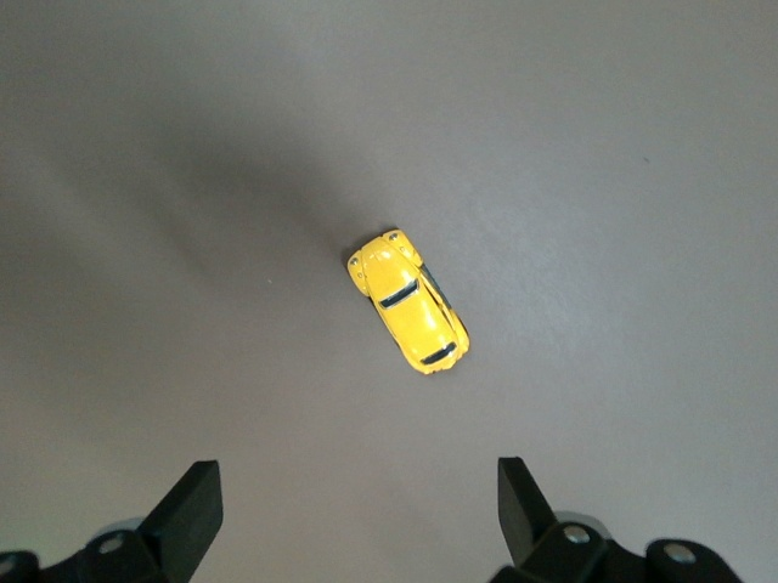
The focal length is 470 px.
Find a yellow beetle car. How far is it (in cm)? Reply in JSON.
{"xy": [387, 270], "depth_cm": 29.2}
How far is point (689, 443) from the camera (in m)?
0.354
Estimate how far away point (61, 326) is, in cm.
34.4
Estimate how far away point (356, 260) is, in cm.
30.0
